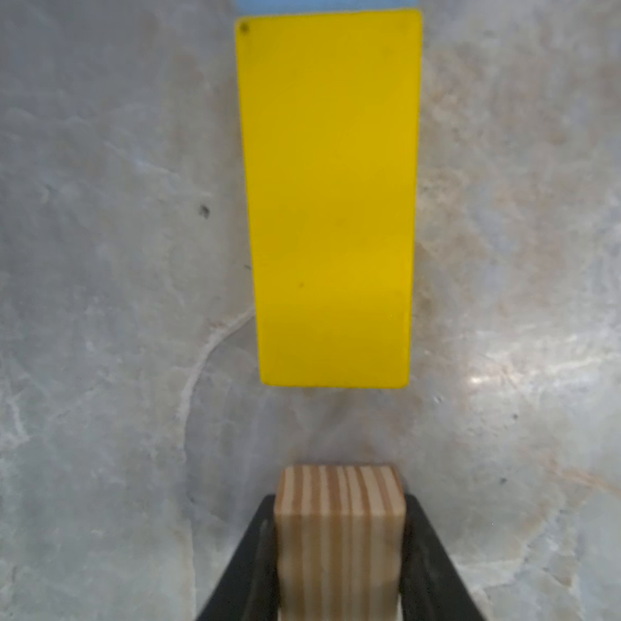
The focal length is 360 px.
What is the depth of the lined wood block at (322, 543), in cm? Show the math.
Actual span ≈ 2.7 cm
Endpoints: (277, 543), (401, 543)
Apparent span = 401 - 277 = 124 px
Distance from the camera = focal length · actual span / apparent span = 360 · 2.7 / 124 = 7.8 cm
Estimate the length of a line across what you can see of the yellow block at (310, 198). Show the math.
Actual span ≈ 3.0 cm
Endpoints: (247, 198), (414, 198)
Apparent span = 414 - 247 = 167 px
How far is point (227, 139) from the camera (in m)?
0.08
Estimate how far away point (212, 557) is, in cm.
10.5
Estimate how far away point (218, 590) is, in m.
0.06
